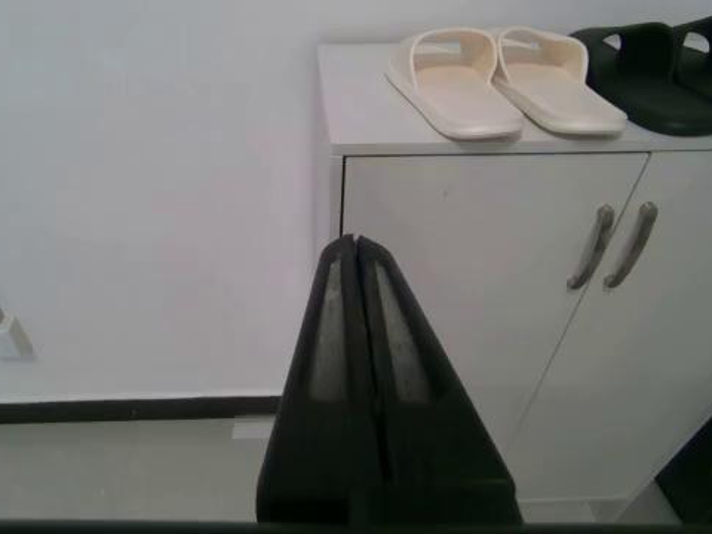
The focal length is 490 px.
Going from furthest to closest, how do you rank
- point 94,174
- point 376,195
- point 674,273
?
point 94,174
point 674,273
point 376,195

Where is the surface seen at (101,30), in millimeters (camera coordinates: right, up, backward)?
(-324, 301, -583)

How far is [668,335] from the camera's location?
0.610 meters

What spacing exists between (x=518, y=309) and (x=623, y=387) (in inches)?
9.77

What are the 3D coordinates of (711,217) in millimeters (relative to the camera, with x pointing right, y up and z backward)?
(349, 49, -500)

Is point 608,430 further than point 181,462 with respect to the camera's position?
No

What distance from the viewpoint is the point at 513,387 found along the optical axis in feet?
2.118

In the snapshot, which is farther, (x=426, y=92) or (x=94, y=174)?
(x=94, y=174)

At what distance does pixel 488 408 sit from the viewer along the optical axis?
672 millimetres

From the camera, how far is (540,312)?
55.5 centimetres

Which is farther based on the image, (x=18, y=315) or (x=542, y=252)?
(x=18, y=315)

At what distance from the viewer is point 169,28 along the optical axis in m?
0.597

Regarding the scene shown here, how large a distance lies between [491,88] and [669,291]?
1.019 feet

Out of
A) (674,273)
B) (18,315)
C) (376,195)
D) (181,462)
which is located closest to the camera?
(376,195)

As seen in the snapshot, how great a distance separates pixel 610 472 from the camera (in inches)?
32.58

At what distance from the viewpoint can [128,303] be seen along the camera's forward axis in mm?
841

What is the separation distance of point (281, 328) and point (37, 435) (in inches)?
23.83

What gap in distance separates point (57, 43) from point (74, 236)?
29.7 centimetres

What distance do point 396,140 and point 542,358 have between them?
36.1cm

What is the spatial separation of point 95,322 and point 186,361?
0.190 meters

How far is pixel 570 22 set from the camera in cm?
66.9

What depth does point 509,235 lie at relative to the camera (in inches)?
18.85

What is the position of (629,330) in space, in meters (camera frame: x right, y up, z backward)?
(0.322, -0.075, -0.594)
